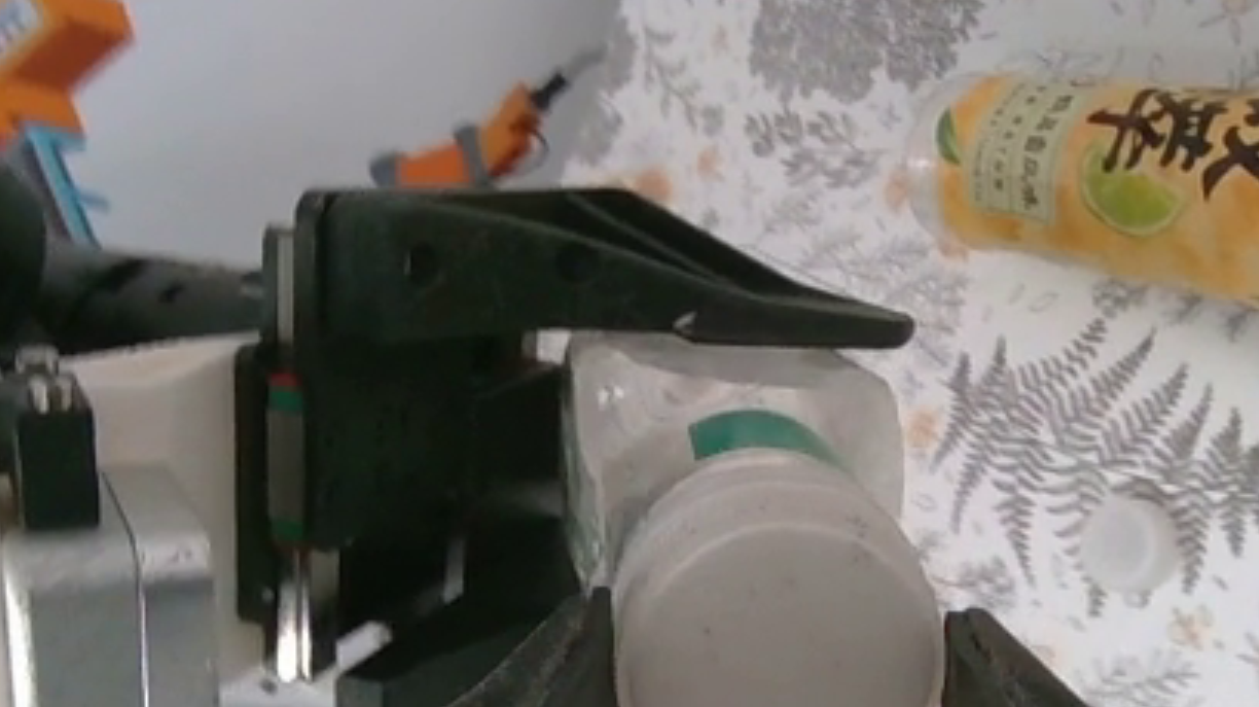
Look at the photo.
If the camera were centred on the white cap at (766, 612) and should pan to centre the pale cap at (1130, 541), which pan direction would be an error, left or right?
Options: right | left
left
A mislabeled point sits on the yellow-labelled amber bottle at (1214, 196) although it was supposed to mark the white cap at (766, 612). Is the mistake an offset to the right or left?
Options: left | right
right
